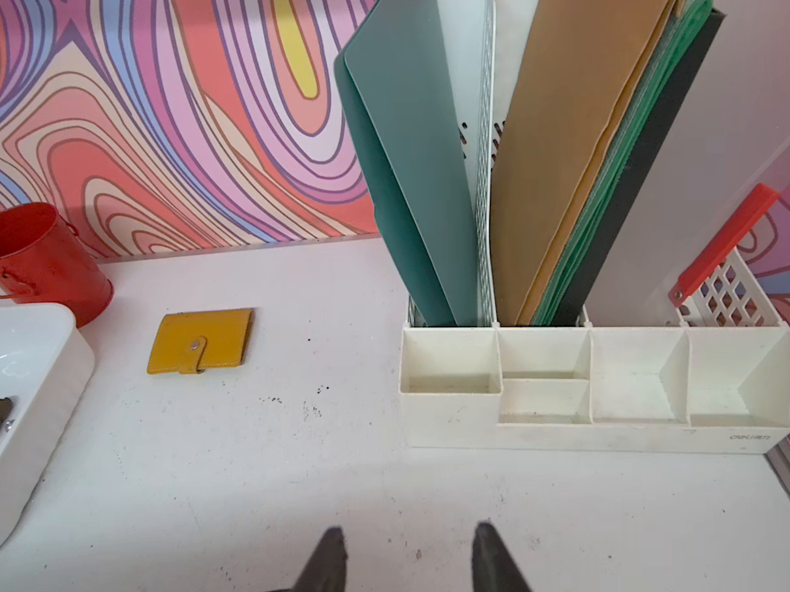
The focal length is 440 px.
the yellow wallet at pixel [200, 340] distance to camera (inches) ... 20
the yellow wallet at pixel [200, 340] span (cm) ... 11
